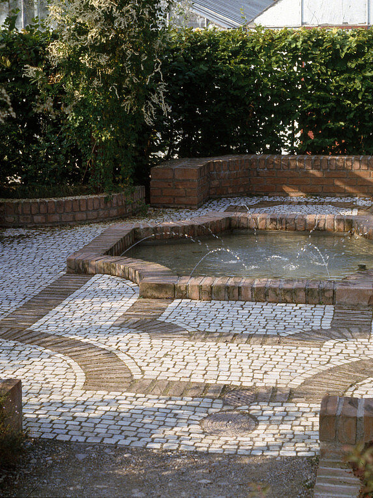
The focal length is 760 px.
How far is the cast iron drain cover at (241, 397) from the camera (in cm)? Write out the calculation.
Edges: (223, 400), (255, 395)
Actual size: about 20.0 cm
Size in the image = sqrt((255 - 223)^2 + (400 - 395)^2) = 32 px
Distance from the camera = focal length * actual size / size in the image = 760 * 20.0 / 32 = 475.0 cm
